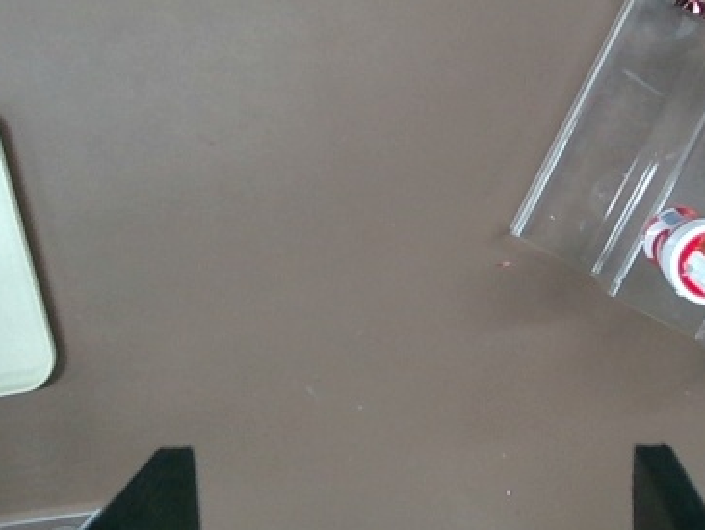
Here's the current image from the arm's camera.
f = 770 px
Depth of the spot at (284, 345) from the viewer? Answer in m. Depth: 0.667 m.
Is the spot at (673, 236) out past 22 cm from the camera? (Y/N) Y
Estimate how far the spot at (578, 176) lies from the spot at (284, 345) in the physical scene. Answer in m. That's roughly 0.283 m.
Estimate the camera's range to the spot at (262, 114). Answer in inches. About 24.6 in from the camera.
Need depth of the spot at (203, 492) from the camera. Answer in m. Close to 0.703 m.
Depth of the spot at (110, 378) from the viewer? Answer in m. Around 0.692 m.
